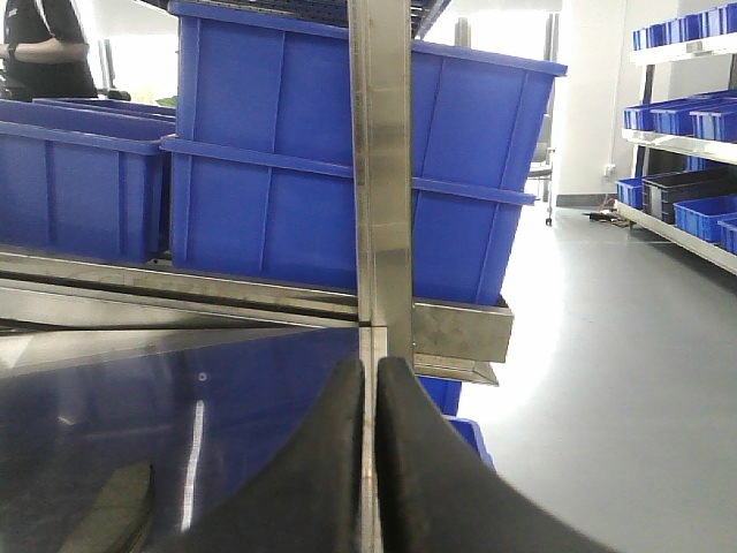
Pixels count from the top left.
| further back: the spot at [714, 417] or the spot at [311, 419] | The spot at [714, 417]. |
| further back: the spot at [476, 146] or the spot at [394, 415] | The spot at [476, 146]. |
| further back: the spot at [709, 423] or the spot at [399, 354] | The spot at [709, 423]. |
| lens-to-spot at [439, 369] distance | 0.762 meters. |
